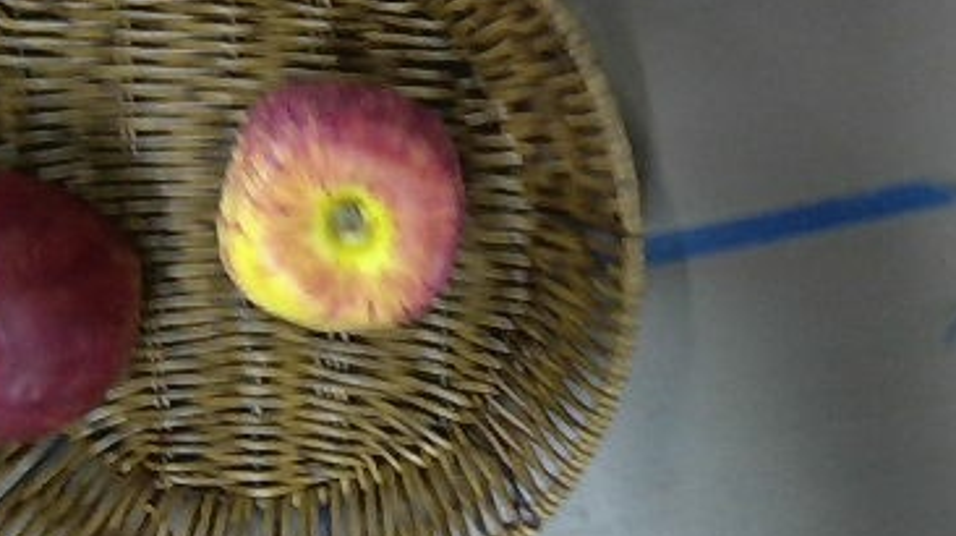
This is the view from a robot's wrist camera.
the apple @ [343, 202] width, estimated ... 7 centimetres
distance the apple @ [343, 202] to the basket @ [69, 9] ... 12 centimetres
